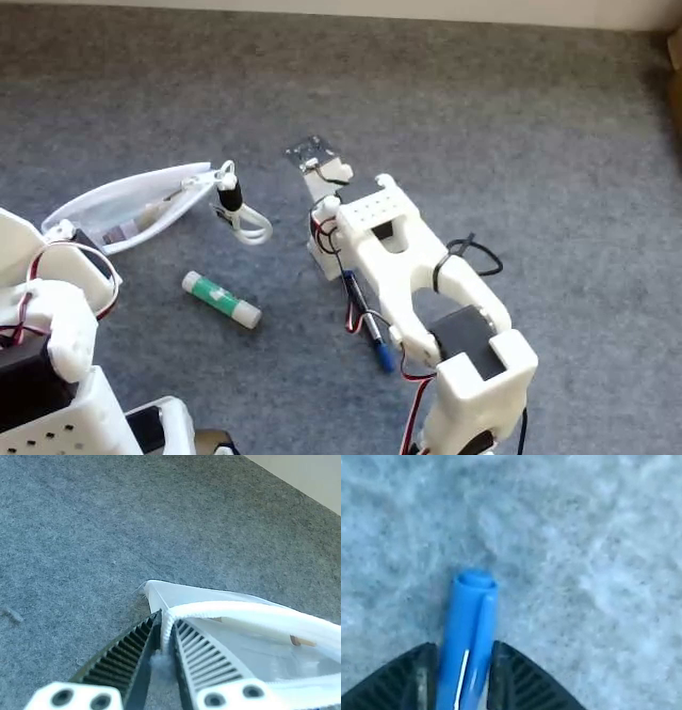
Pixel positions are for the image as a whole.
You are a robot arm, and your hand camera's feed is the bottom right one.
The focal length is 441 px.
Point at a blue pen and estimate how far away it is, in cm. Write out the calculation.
Pixel: (465, 629)
Edge pixels: (437, 685), (482, 693)
Size in the image = √((482 − 437)² + (693 − 685)²) = 46 px
True size ≈ 1.2 cm
Distance = focal length × true size ÷ size in the image = 441 × 1.2 ÷ 46 = 11.5 cm
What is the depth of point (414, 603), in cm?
12.2
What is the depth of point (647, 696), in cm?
13.1
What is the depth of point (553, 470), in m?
0.110
